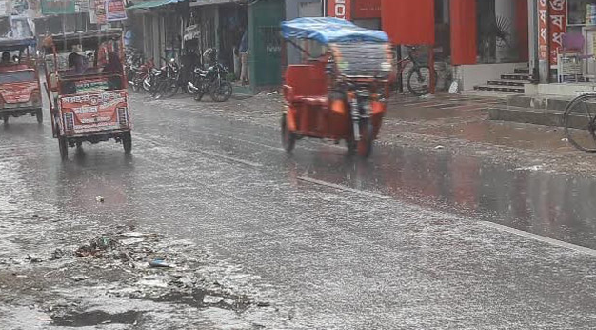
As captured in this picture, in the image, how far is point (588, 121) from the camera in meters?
14.5

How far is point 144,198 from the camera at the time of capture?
1225cm

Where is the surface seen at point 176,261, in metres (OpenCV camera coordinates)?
(-0.98, 0.78, 8.58)

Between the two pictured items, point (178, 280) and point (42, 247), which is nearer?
point (178, 280)

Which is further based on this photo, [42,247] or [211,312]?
[42,247]

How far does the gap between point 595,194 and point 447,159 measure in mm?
3768

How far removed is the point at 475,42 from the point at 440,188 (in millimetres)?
14052

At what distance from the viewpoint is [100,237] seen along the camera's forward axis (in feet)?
32.6

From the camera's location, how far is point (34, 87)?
992 inches

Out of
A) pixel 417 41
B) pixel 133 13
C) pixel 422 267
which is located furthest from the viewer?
pixel 133 13

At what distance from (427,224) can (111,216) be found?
338 cm

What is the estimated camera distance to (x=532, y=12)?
902 inches

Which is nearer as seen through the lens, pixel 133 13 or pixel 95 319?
pixel 95 319

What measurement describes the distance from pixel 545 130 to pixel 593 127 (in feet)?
10.6

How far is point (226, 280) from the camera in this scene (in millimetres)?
7865

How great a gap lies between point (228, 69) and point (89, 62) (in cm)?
1593

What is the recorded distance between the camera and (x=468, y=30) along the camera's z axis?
25480 millimetres

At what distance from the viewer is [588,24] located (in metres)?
21.1

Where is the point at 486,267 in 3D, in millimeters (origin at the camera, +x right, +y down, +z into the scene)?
(1418, 768, 7991)

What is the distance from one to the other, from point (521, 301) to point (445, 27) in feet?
70.7

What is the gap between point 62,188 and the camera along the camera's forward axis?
13.6 meters

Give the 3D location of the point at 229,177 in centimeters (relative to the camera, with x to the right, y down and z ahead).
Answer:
(-88, 17, 1369)

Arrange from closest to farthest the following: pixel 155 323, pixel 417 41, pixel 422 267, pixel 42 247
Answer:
pixel 155 323 → pixel 422 267 → pixel 42 247 → pixel 417 41
